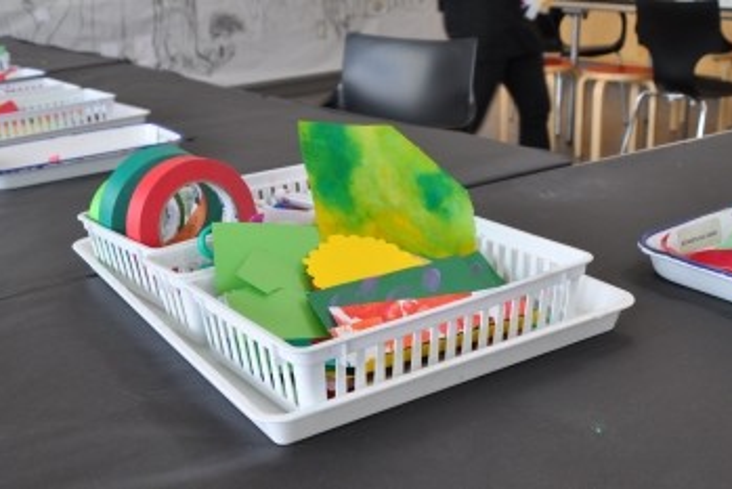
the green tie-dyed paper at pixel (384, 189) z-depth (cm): 101.0
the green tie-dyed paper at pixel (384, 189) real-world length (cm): 18.5
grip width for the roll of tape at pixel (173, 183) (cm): 11.1
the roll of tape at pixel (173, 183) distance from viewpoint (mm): 1012
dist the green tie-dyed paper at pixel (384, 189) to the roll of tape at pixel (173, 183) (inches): 7.7
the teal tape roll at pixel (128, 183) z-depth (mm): 1048
